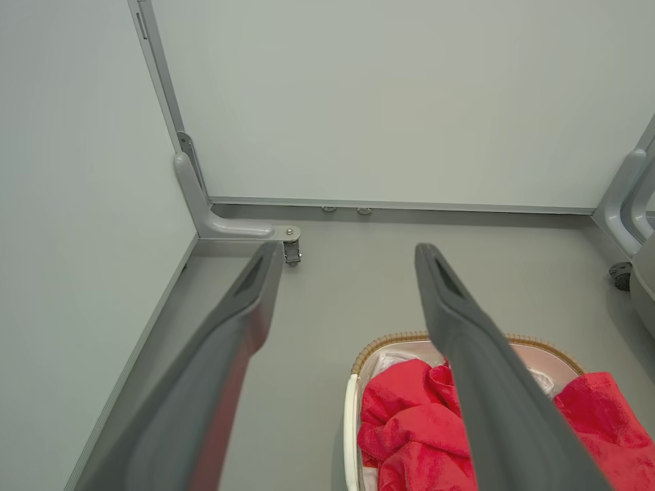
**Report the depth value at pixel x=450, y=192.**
75.2 centimeters

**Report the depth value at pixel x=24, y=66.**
29.3 centimeters

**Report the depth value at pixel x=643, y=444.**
31.4 centimeters

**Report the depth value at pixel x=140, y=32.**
46.0 centimeters

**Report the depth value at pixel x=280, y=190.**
76.7 centimeters

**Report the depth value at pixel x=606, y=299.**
66.0 centimeters

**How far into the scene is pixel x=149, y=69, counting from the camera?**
48.9 centimeters

